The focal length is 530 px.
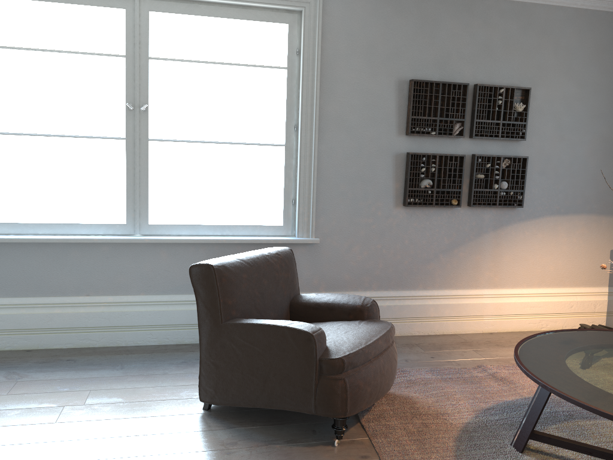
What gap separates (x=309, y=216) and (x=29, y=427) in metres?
2.22

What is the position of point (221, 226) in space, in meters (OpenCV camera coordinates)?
(-0.63, 0.00, 3.90)

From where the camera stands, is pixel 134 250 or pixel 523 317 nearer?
pixel 134 250

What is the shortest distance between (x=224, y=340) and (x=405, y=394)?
1115mm

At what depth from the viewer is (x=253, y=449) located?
7.94 ft

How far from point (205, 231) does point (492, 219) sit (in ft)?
7.54

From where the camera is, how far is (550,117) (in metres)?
4.33

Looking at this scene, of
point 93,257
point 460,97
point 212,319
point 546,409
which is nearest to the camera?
point 212,319

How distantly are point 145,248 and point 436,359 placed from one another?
86.2 inches

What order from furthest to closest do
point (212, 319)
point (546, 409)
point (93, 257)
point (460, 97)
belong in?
1. point (460, 97)
2. point (93, 257)
3. point (546, 409)
4. point (212, 319)

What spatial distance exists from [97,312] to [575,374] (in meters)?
2.98

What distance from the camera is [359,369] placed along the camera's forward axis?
249 cm

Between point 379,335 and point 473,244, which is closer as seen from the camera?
point 379,335

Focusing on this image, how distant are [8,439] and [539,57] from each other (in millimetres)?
4378

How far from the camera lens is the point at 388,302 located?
13.7ft

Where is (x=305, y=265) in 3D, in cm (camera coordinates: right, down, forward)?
(-1, 30, 402)

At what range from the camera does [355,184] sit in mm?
4040

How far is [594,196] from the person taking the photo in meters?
4.50

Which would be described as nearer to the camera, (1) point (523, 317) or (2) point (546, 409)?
(2) point (546, 409)

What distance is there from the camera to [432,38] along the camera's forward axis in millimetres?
4045

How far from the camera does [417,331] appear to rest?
13.9ft

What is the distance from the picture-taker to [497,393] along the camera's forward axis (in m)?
3.09

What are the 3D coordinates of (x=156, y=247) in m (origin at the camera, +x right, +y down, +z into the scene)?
(-1.07, 0.15, 3.78)
